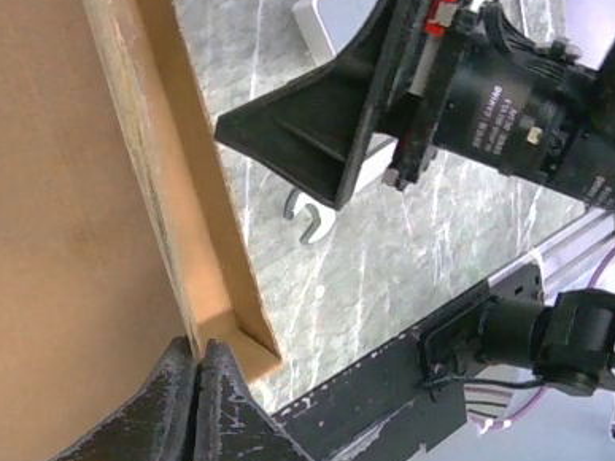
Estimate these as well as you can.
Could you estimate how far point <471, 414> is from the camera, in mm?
It's roughly 693 mm from the lens.
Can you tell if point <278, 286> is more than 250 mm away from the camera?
Yes
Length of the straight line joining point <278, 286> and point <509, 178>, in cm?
I get 32.1 cm.
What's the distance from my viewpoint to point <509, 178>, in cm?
Somewhere near 72.6 cm.
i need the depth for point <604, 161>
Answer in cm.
I'd say 31.1 cm.
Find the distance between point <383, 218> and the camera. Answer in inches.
The depth is 23.4 in.
